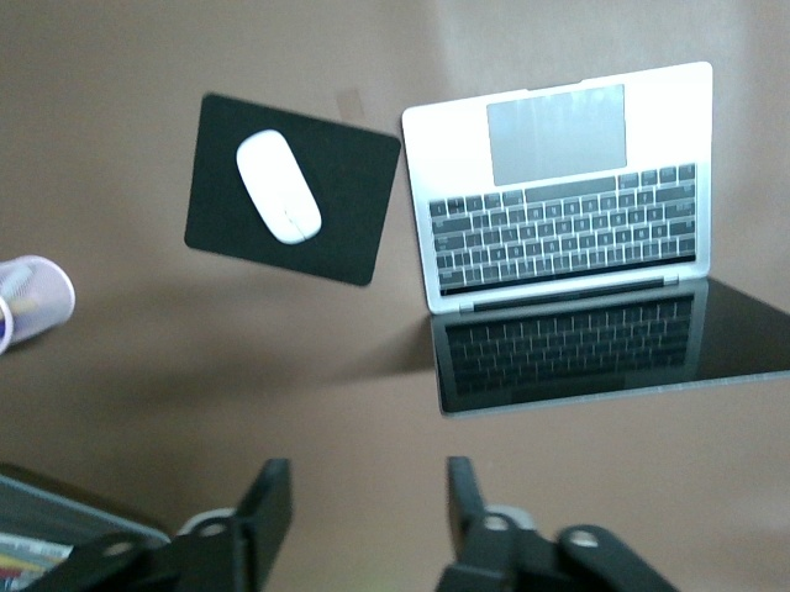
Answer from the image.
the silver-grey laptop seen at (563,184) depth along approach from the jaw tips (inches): 13.3
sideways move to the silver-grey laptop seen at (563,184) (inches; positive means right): 7.0
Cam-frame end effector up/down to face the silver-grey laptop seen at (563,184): up
